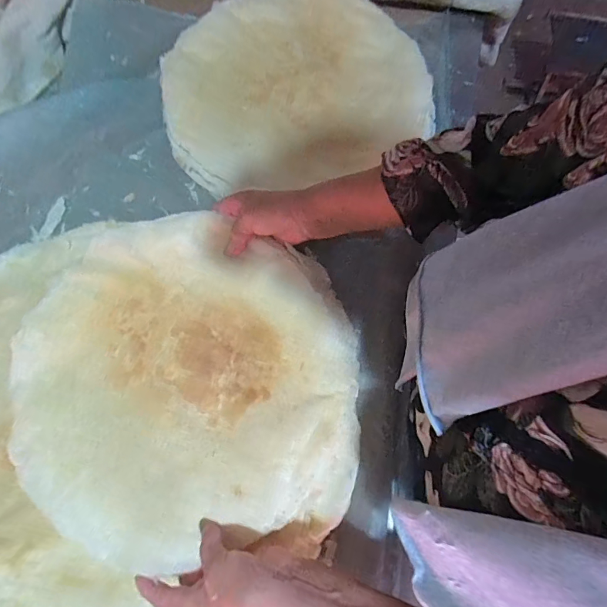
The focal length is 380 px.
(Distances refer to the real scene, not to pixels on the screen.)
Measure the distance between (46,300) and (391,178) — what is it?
1.286ft

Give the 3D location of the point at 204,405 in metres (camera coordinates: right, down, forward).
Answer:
(-0.107, 0.111, 0.420)

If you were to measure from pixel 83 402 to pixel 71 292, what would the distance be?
0.398 feet

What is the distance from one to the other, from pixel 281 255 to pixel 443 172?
19.2 centimetres

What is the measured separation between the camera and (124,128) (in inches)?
21.19

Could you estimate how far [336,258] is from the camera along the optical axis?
0.491m

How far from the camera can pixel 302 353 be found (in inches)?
17.30

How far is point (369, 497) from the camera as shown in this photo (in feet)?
1.355

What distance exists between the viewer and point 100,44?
0.539 m

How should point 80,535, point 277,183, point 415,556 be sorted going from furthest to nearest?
point 277,183, point 80,535, point 415,556

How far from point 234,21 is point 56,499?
2.082 feet

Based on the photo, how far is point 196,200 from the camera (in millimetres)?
530

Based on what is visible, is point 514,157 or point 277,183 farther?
point 277,183

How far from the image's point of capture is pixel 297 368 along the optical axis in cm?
43.5

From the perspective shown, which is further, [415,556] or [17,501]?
[17,501]

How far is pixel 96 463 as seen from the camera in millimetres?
399

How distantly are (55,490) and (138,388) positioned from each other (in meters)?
0.120

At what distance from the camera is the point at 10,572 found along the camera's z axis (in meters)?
0.383

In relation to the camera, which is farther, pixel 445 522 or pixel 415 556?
pixel 415 556

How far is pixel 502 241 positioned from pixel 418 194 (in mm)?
129

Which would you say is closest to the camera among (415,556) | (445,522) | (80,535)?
(445,522)

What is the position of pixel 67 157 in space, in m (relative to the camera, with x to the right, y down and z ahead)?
(-0.316, -0.196, 0.514)

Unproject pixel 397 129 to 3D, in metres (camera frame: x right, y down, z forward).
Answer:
(0.130, -0.240, 0.516)
